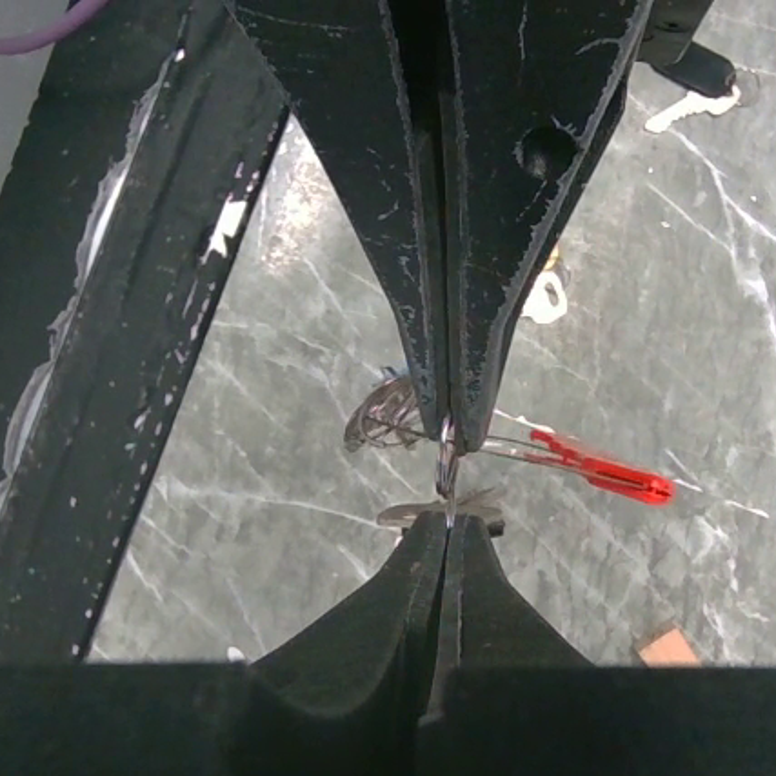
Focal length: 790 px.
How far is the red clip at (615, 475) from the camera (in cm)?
43.1
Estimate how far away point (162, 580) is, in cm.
41.8
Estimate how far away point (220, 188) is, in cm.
40.8
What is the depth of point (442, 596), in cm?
10.0
